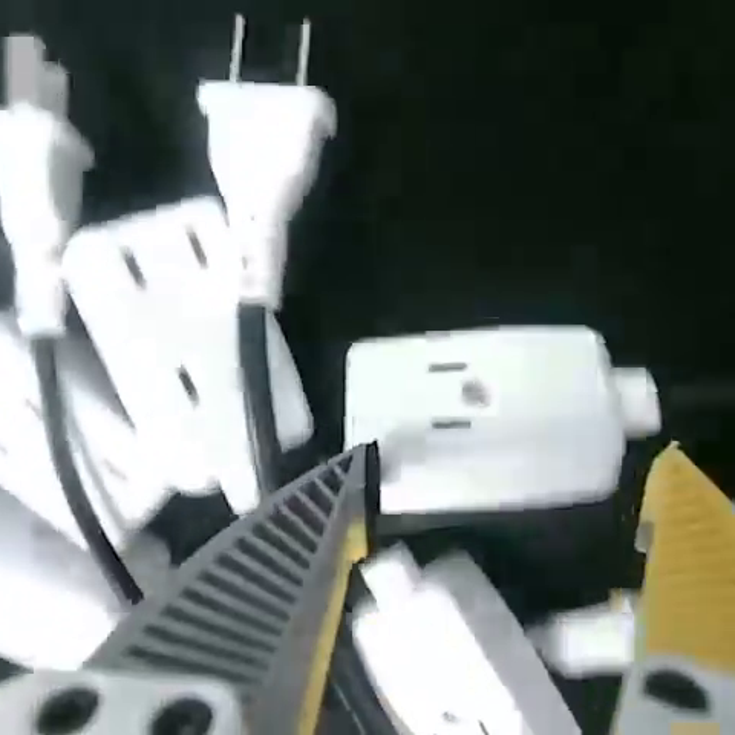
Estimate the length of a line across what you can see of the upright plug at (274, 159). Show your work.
Real size ≈ 2.0 cm
Edge pixels: (214, 171), (321, 151)
Apparent size = √((321 - 214)² + (171 - 151)²) = 109 px
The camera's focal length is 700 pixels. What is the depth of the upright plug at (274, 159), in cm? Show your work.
Distance = focal length · real size / apparent size = 700 · 2.0 / 109 = 12.8 cm
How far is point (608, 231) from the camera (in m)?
0.14
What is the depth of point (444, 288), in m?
0.14
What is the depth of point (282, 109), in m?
0.12
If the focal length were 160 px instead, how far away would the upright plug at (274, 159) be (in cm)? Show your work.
Distance = focal length · real size / apparent size = 160 · 2.0 / 109 = 2.9 cm
